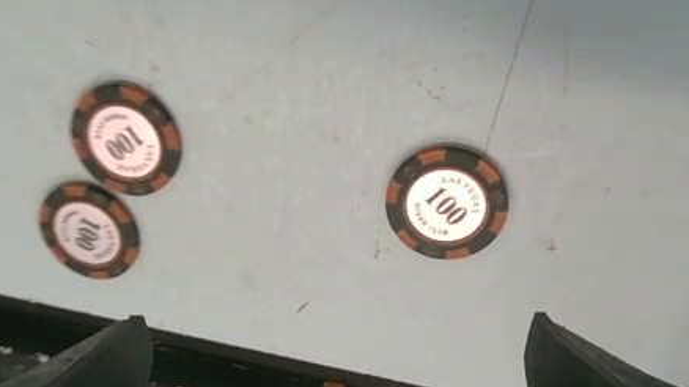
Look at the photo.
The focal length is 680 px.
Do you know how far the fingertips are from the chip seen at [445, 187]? About 9.0 cm
